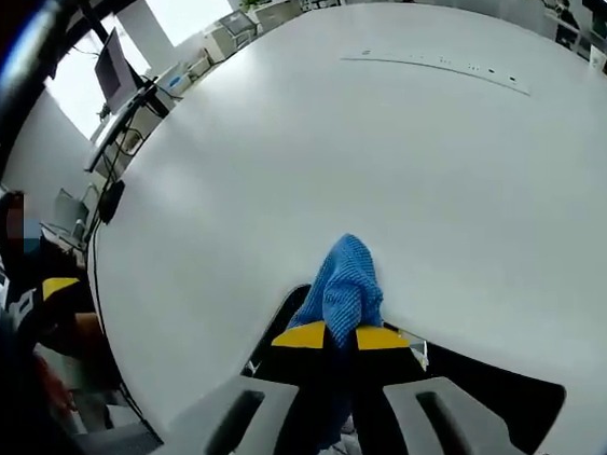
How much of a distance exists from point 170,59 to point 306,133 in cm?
423.8

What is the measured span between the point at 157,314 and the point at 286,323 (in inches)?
6.01

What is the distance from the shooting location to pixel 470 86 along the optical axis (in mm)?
180

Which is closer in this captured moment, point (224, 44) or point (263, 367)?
point (263, 367)

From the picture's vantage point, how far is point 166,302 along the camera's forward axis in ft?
0.63

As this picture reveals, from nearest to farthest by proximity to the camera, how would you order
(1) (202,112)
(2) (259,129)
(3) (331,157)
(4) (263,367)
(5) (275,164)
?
(4) (263,367) → (3) (331,157) → (5) (275,164) → (2) (259,129) → (1) (202,112)

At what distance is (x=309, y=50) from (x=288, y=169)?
13.10 inches

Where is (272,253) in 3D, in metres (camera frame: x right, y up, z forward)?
(-0.024, -0.020, 0.171)

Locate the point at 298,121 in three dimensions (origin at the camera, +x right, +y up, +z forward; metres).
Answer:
(-0.008, 0.119, 0.236)

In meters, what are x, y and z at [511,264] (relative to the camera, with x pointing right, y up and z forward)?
(0.137, -0.026, 0.102)

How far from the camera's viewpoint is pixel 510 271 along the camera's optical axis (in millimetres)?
101

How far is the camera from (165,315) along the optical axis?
0.18m

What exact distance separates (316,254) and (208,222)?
0.392ft

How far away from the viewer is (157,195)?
28.4 cm

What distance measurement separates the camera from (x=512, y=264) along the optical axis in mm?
102

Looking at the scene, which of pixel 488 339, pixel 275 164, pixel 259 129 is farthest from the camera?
pixel 259 129

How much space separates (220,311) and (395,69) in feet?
1.13

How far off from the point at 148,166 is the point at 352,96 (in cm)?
39.0

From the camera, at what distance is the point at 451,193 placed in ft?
0.46

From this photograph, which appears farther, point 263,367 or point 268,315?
point 268,315

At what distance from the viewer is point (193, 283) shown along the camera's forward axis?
188 millimetres

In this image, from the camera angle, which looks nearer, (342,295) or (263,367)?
(263,367)

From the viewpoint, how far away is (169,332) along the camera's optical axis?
6.89 inches
